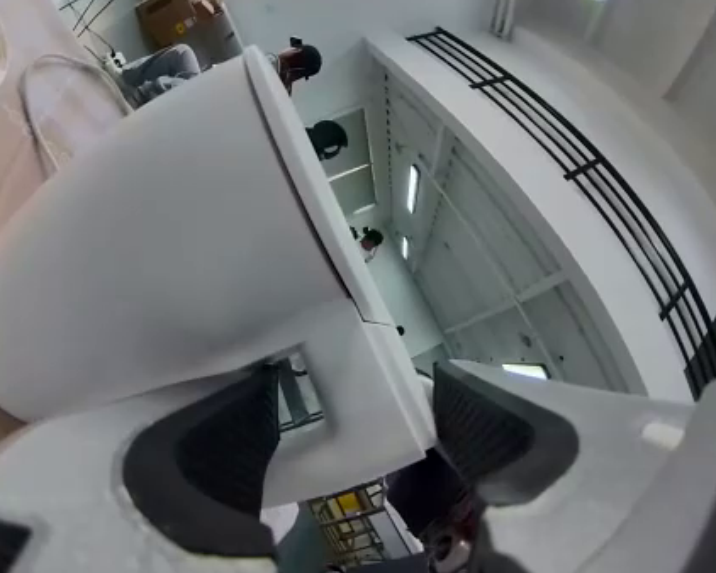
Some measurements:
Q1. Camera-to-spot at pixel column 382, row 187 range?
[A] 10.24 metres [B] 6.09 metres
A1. B

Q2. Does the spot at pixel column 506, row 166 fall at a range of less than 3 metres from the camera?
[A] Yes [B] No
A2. A

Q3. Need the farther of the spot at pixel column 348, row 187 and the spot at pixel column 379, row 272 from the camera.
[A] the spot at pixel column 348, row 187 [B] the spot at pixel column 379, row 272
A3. B

